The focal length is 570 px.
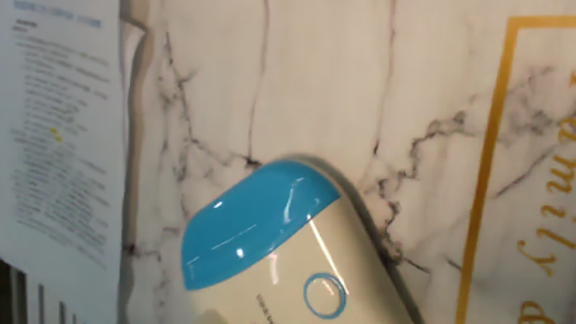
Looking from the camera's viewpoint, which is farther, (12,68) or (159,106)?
(12,68)

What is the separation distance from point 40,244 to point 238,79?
1.066 feet

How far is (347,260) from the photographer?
0.318m

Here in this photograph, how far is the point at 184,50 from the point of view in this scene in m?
0.407

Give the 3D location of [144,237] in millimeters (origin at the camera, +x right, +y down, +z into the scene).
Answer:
(-119, 63, 475)

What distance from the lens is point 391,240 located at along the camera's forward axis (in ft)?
1.076

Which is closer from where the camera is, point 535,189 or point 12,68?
point 535,189

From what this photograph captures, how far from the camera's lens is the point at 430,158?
0.305 m

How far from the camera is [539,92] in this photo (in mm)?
267

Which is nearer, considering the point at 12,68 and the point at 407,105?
the point at 407,105

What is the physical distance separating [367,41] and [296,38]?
0.049 metres

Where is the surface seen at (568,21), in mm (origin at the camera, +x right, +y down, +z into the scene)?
(121, -61, 254)

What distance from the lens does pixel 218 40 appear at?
1.263 ft

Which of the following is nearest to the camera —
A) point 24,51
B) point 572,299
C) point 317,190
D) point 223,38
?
point 572,299

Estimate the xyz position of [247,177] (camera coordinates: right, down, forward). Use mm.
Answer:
(-25, 10, 363)

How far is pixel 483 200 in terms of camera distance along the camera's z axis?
0.292 metres

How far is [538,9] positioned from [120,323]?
42.5 centimetres

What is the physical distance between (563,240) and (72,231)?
0.427 metres

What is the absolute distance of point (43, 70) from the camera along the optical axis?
521 millimetres

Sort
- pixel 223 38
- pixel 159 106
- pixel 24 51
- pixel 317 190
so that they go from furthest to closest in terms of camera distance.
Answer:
pixel 24 51, pixel 159 106, pixel 223 38, pixel 317 190

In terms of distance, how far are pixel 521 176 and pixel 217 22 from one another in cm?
21.4

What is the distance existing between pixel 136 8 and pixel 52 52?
4.84 inches

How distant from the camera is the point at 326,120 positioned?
0.342 metres
